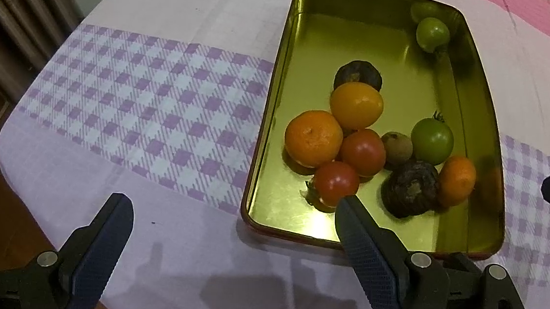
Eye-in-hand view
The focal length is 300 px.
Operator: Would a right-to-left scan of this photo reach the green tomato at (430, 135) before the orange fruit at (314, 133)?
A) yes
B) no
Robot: A
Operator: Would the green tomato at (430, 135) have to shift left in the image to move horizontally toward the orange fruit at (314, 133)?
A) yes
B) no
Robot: A
